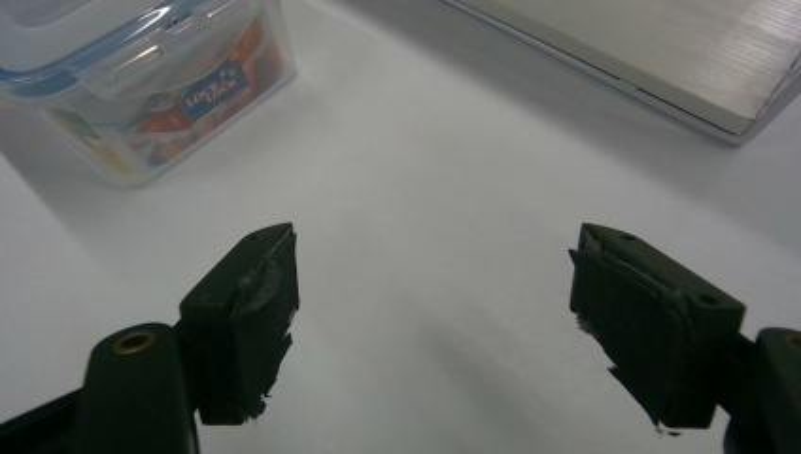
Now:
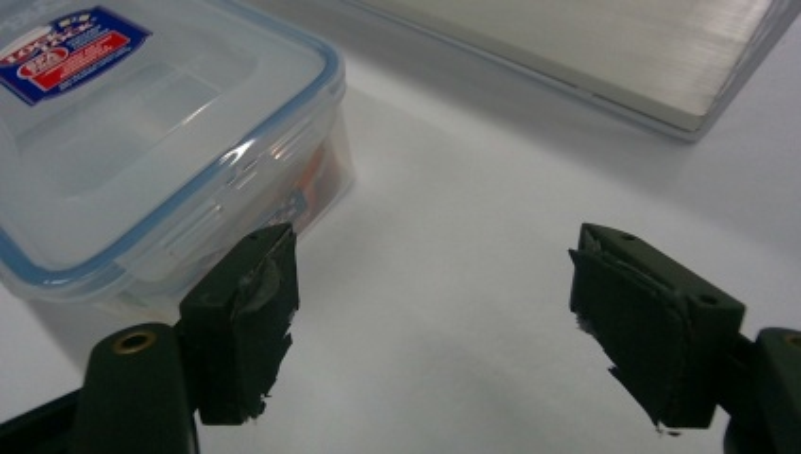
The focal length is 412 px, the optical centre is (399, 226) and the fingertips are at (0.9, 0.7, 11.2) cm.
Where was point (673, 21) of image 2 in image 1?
[727, 18]
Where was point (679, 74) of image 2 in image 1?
[730, 74]
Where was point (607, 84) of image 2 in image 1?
[653, 78]
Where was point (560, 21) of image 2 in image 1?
[607, 9]
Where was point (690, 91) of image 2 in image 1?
[740, 92]
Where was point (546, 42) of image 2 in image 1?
[592, 29]
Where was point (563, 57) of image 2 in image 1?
[609, 47]
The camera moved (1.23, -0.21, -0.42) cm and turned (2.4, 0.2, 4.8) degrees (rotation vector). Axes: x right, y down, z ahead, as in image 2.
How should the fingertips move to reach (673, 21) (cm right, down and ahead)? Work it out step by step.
In image 1: (727, 18)
Lens distortion: small
Without the rotation = (727, 18) rotated by (-2.4, -0.2, -4.8) degrees = (700, 14)
Shift in x = 700 - 673 = 27 px
Pixels from centre = 700 - 399 = 301 px
Depth = (focal length * move right - pixels from centre * move ahead) / shift = (412 * 1.23 - 301 * (-0.42)) / 27 = (506.76 - (-126.42)) / 27 = 633.18 / 27 = 23.5 cm
Right of the camera ~ 15.8 cm
Down from the camera ~ -11.9 cm
From the fingertips = (right, down, depth) - fingertips = (15.8, -11.9, 23.5) - (0.9, 0.7, 11.2) = (14.9, -12.6, 12.3) cm
Is that point where the fingertips would close? no
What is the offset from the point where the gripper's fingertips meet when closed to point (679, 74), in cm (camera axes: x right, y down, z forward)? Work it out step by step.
In image 1: (730, 74)
Lens distortion: small
Without the rotation = (730, 74) rotated by (-2.4, -0.2, -4.8) degrees = (710, 67)
Shift in x = 710 - 679 = 31 px
Pixels from centre = 710 - 399 = 311 px
Depth = (focal length * move right - pixels from centre * move ahead) / shift = (412 * 1.23 - 311 * (-0.42)) / 31 = (506.76 - (-130.62)) / 31 = 637.38 / 31 = 20.6 cm
Right of the camera = (x - centre x) * depth / focal length = (679 - 399) * 20.6 / 412 = 14.0 cm
Down from the camera = (y - centre y) * depth / focal length = (74 - 226) * 20.6 / 412 = -7.6 cm
From the fingertips = (right, down, depth) - fingertips = (14.0, -7.6, 20.6) - (0.9, 0.7, 11.2) = (13.1, -8.3, 9.4) cm
Is that point where the fingertips would close? no
